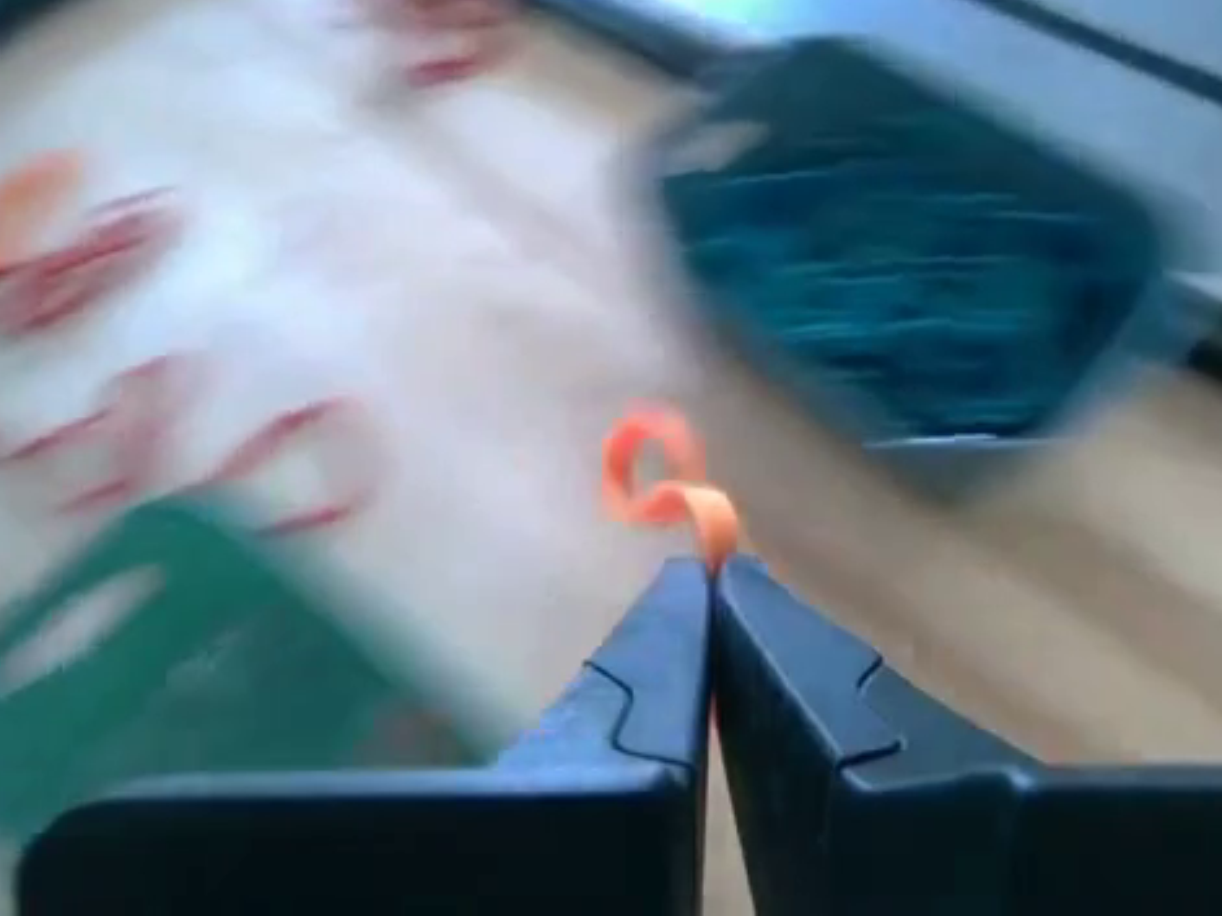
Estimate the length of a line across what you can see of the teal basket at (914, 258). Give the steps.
Physical span ≈ 15.2 cm
Edge pixels: (706, 101), (1100, 397)
Span in pixels = sqrt((1100 - 706)^2 + (397 - 101)^2) = 493 px
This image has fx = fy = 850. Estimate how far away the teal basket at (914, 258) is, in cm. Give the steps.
Distance = focal length * physical span / span in pixels = 850 * 15.2 / 493 = 26.2 cm
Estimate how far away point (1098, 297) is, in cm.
24.5
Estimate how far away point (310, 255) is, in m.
0.336
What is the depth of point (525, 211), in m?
0.336
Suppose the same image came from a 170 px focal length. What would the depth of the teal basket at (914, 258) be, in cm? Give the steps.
Distance = focal length * physical span / span in pixels = 170 * 15.2 / 493 = 5.2 cm
